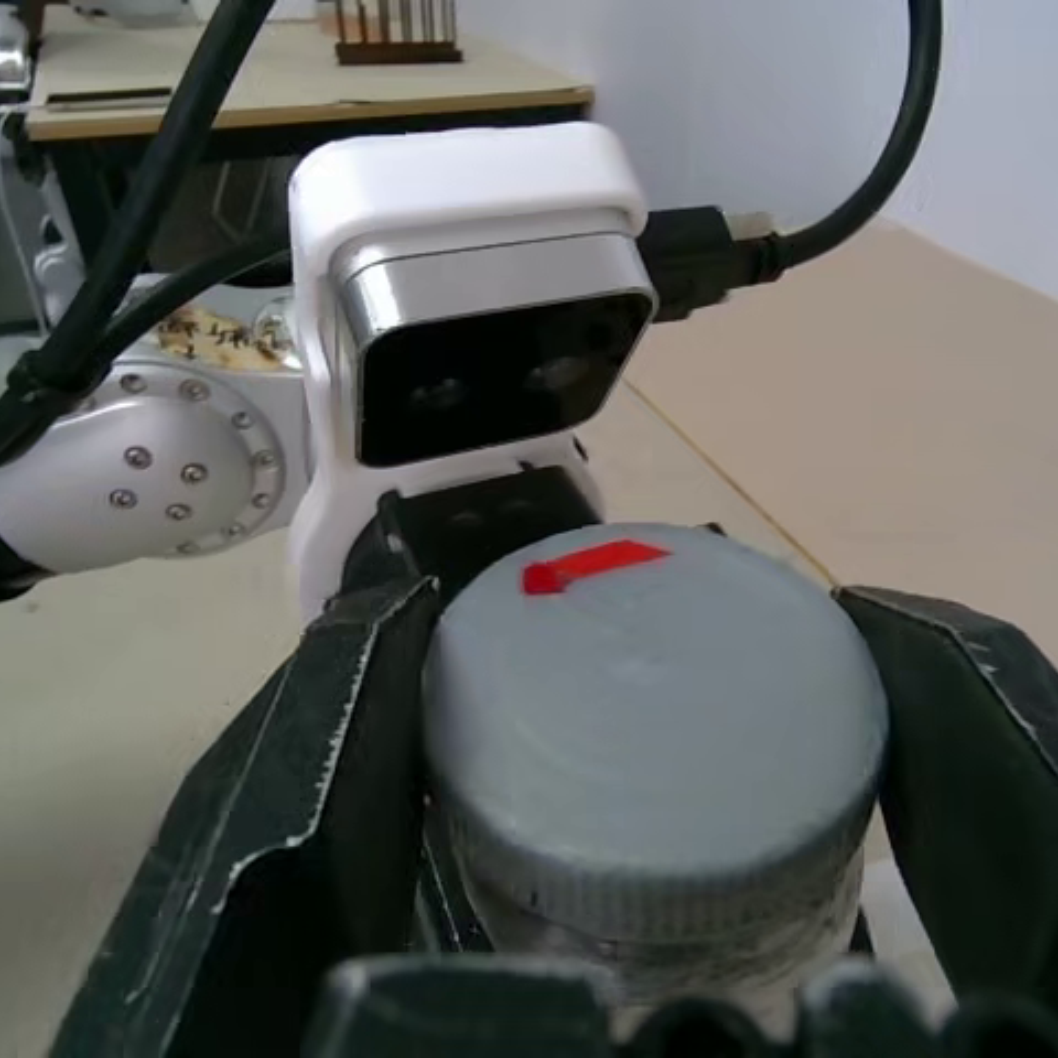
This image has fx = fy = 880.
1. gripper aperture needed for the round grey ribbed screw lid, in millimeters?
approximately 43 millimetres
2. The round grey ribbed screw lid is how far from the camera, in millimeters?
approximately 82 millimetres
